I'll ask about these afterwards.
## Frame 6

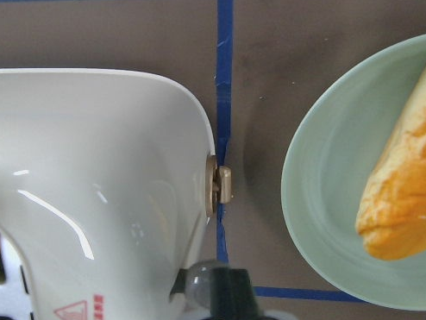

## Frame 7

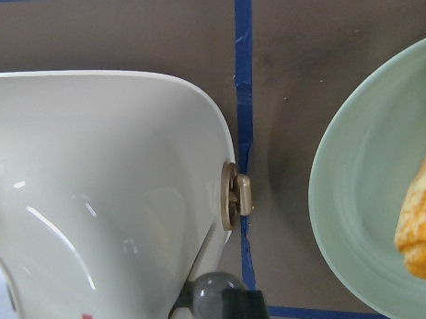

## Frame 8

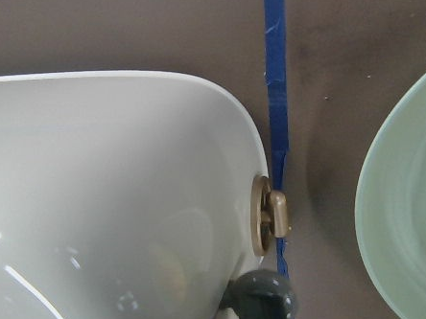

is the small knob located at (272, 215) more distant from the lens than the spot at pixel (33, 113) yes
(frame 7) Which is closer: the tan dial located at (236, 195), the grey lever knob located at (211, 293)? the grey lever knob
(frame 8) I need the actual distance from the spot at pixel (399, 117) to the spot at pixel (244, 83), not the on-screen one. approx. 8.1 cm
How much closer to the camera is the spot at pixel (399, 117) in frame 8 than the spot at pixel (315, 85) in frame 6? 6.4 cm
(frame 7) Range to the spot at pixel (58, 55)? approx. 28.1 cm
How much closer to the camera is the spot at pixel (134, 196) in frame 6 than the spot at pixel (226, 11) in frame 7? 10.6 cm
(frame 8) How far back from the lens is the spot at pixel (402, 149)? approx. 21.7 cm
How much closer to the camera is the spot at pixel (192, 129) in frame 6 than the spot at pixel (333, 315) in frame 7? 8.3 cm
